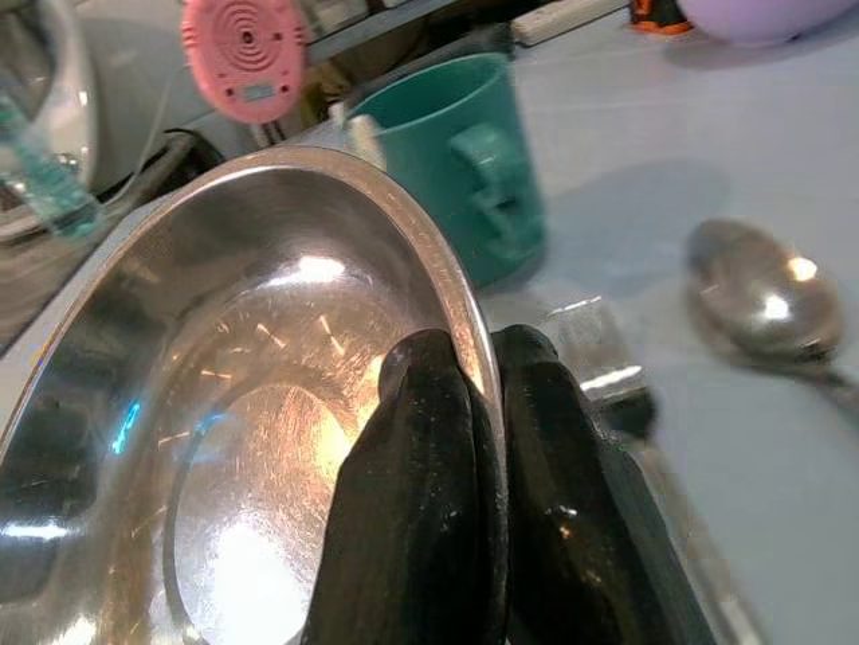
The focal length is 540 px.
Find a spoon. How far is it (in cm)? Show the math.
Location: (765, 309)
Edge pixels: (756, 367), (804, 257)
Apparent size = sqrt((804 - 756)^2 + (367 - 257)^2) = 120 px
Physical size: about 4.0 cm
Depth = focal length * physical size / apparent size = 540 * 4.0 / 120 = 18.0 cm
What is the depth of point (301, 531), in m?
0.126
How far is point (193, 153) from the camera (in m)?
0.859
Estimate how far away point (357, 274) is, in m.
0.143
